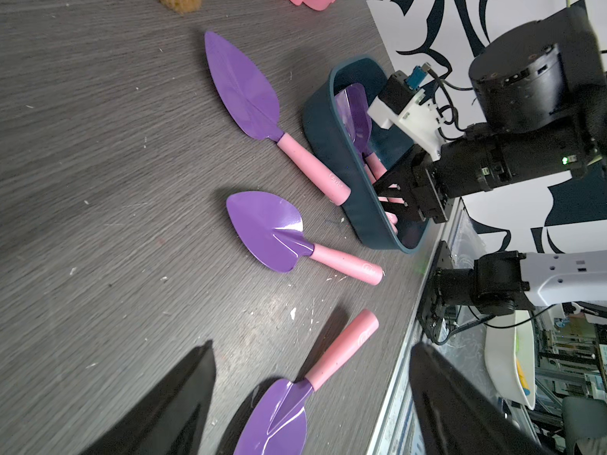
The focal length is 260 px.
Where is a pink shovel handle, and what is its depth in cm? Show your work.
Pixel: (328, 182)
Edges: (280, 138), (346, 199)
Apparent size = √((346 - 280)² + (199 - 138)²) = 90 px
Actual size ≈ 10.3 cm
Distance = focal length · actual size / apparent size = 260 · 10.3 / 90 = 29.8 cm
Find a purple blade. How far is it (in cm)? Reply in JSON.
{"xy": [248, 95], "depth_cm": 26.5}
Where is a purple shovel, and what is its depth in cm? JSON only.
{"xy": [273, 434], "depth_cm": 23.2}
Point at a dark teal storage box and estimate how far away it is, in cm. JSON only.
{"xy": [325, 131], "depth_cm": 31.2}
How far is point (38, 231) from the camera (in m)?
0.16
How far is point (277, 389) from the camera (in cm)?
24.0
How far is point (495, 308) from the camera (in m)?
0.42
